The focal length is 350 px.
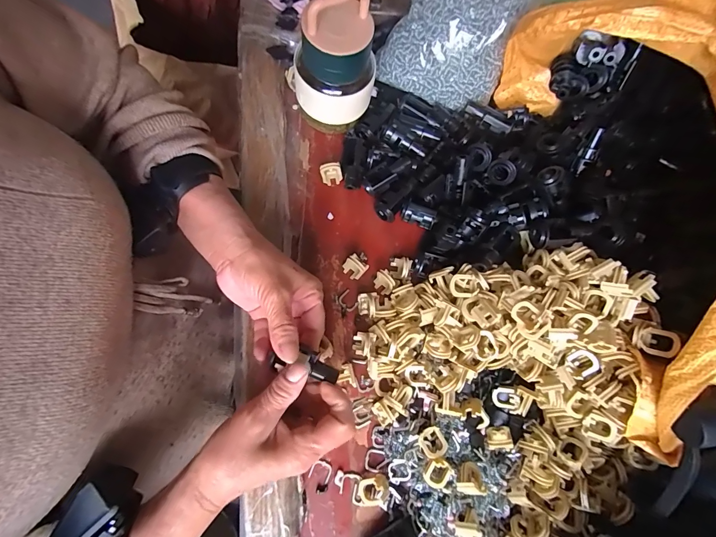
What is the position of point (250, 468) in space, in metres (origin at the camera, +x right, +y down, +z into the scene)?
(-0.070, 0.131, 0.230)

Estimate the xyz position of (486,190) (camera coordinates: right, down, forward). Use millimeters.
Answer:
(134, -82, 369)

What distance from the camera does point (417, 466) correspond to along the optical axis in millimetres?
320

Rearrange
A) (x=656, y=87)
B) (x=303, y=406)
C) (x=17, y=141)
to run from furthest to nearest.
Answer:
(x=656, y=87) → (x=303, y=406) → (x=17, y=141)

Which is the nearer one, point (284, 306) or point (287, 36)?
point (284, 306)

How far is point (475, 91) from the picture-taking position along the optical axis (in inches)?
14.49

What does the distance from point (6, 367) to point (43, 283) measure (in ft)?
0.145

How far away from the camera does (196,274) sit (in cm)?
34.9

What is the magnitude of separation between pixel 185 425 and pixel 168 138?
10.35 inches

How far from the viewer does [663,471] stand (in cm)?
30.1

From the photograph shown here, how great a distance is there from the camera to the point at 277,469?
0.230 metres

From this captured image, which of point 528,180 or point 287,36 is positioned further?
point 287,36

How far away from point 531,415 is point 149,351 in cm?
34.5

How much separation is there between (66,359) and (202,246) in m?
0.125

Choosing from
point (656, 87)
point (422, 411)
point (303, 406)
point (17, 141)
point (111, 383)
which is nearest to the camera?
point (17, 141)

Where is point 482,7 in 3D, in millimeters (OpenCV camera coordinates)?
(115, -241, 325)

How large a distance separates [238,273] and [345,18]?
22.7 cm

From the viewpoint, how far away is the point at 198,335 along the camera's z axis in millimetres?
341

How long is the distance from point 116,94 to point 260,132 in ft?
0.416

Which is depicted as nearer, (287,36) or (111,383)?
(111,383)

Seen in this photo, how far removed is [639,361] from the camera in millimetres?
294

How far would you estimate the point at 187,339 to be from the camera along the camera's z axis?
32.7 centimetres

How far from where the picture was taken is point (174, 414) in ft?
1.058
